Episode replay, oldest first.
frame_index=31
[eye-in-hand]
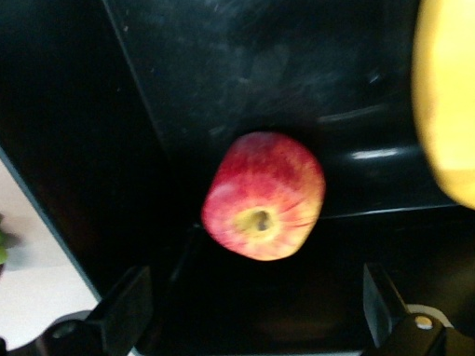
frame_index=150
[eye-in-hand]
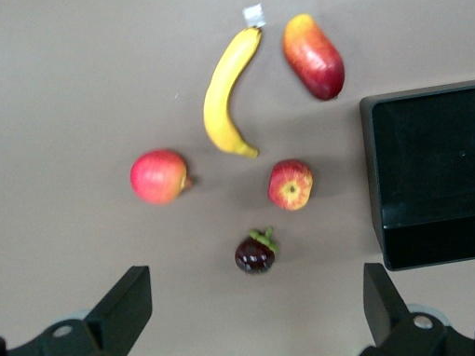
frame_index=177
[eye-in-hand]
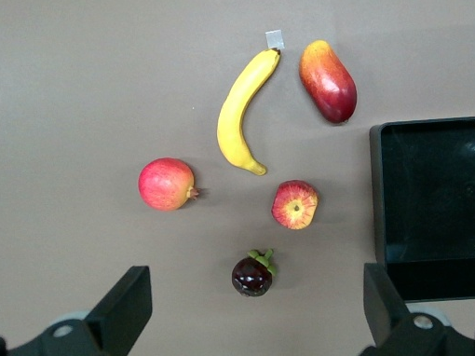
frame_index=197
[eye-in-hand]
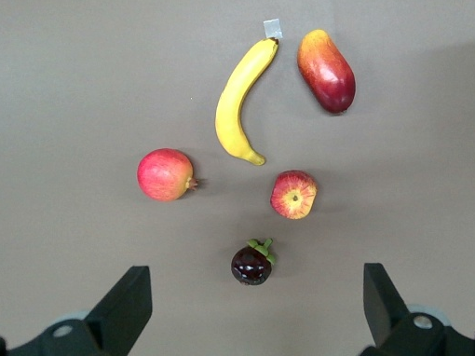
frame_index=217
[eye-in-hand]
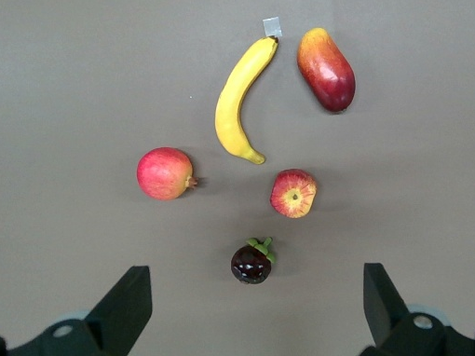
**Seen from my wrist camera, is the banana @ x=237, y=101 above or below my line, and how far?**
Up by 8.1 cm.

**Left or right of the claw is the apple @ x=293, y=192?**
Right.

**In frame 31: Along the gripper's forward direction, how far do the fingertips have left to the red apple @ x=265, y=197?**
Approx. 2.7 cm.

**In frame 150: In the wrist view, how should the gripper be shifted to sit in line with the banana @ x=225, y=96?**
Left by 7.0 cm; up by 8.8 cm.

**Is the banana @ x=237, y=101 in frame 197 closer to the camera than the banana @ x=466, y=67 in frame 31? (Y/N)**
N.

